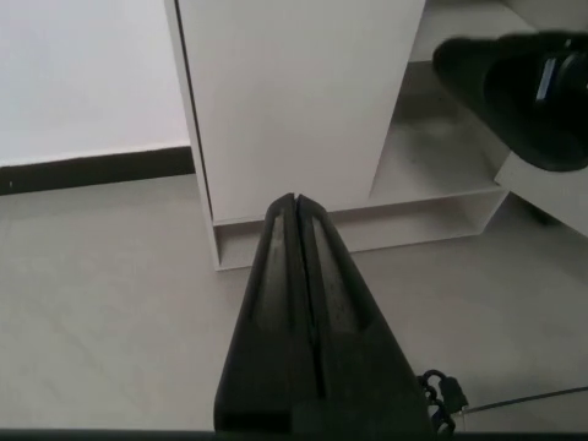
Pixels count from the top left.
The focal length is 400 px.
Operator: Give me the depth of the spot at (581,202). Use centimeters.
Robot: 58.1 centimeters
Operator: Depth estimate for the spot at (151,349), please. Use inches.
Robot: 23.6 inches
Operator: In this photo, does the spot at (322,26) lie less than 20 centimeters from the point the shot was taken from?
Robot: No
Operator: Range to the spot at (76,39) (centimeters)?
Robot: 58.1 centimeters
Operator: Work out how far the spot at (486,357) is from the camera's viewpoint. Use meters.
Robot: 0.637 meters
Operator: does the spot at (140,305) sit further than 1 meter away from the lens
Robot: No
